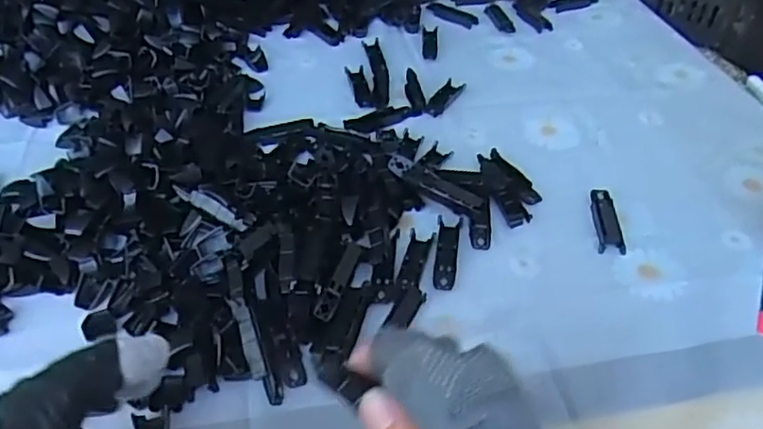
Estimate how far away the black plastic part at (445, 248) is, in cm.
45.1
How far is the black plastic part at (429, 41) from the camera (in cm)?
67.3
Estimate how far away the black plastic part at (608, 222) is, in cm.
48.2
